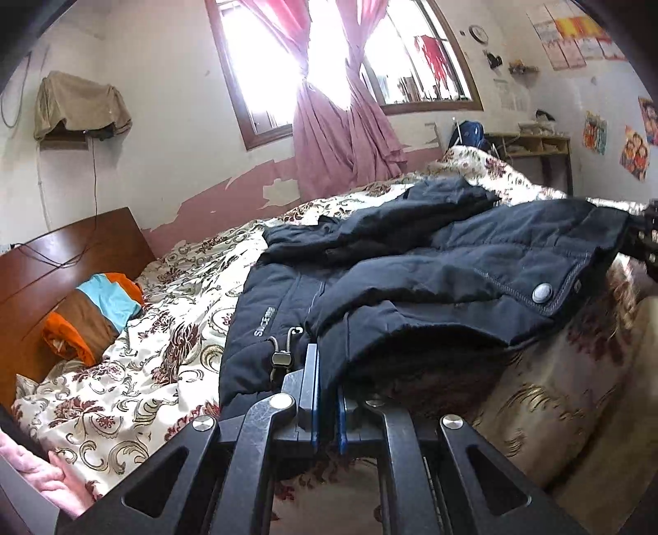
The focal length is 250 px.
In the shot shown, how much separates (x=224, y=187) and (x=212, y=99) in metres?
0.604

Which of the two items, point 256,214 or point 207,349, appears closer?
point 207,349

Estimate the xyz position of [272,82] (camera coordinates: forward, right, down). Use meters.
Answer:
(1.185, -0.330, -1.284)

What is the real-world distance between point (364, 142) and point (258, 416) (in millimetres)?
1556

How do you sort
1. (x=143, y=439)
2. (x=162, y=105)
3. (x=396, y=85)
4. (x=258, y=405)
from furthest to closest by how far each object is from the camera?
(x=396, y=85)
(x=162, y=105)
(x=143, y=439)
(x=258, y=405)

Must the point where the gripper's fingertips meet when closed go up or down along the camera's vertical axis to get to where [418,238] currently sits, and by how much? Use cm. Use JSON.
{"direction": "up", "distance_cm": 11.0}

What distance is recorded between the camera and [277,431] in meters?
0.068

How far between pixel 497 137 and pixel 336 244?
4.937 ft

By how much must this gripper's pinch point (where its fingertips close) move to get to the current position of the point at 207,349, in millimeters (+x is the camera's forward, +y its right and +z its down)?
(173, -156, 49)

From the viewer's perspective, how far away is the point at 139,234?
1290 mm

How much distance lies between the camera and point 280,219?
1.180 m

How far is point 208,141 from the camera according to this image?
1.243 metres

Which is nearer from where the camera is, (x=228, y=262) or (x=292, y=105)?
(x=228, y=262)

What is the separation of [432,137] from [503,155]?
0.509 m

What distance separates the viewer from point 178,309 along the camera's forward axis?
659 mm

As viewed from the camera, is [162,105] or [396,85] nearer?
[162,105]

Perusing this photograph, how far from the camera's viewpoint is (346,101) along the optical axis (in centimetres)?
128.2

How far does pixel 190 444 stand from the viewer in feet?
0.176

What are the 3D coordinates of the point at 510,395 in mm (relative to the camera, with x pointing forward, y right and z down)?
(173, 174, 102)

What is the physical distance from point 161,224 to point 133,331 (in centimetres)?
104.2

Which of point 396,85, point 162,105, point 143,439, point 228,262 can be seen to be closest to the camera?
point 143,439

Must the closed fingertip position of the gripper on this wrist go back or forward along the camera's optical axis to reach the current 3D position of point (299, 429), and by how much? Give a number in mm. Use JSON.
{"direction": "back", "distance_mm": 61}

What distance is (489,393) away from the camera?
0.183 meters

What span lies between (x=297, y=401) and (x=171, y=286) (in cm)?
113.0

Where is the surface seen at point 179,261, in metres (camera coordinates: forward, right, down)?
(1.215, -0.795, -0.135)

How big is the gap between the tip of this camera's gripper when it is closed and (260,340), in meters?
0.096

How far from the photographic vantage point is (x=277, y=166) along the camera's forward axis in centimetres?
138.0
